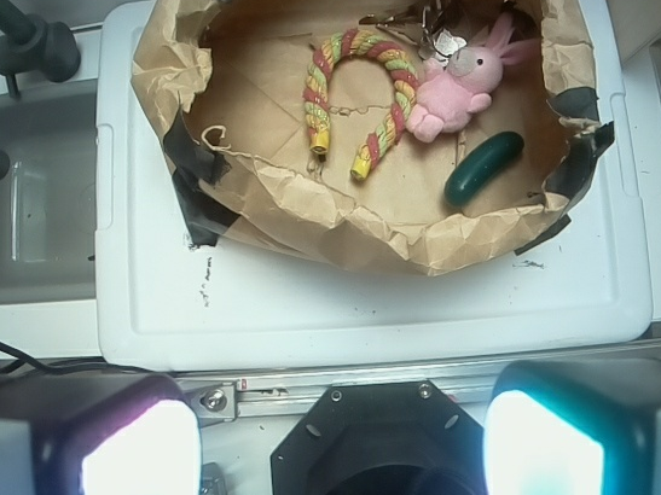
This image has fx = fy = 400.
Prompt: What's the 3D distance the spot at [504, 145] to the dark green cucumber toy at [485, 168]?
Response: 2.0 centimetres

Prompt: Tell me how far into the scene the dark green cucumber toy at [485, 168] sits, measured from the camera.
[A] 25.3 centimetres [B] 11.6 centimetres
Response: A

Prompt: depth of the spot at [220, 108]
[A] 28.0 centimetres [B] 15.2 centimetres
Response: A

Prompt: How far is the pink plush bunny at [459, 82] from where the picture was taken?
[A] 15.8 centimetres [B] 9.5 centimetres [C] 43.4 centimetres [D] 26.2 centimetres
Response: D

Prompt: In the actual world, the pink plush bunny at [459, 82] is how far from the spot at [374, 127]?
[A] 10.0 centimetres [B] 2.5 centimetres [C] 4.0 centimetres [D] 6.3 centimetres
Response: D

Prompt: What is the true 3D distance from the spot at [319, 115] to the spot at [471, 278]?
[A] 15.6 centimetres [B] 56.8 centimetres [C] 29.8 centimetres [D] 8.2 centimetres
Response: A

